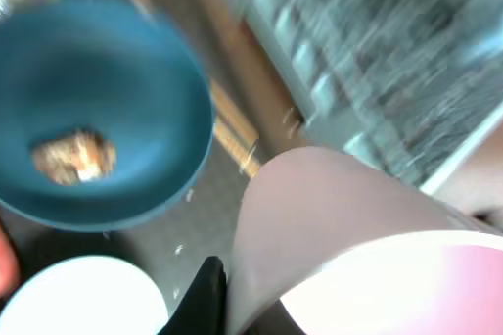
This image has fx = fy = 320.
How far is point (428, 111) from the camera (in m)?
0.46
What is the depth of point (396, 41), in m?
0.47
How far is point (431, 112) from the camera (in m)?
0.47
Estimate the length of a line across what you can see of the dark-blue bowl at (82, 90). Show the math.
Actual size ≈ 19.7 cm
Edge pixels: (29, 219), (135, 12)
Apparent size = √((135 - 29)² + (219 - 12)²) = 233 px
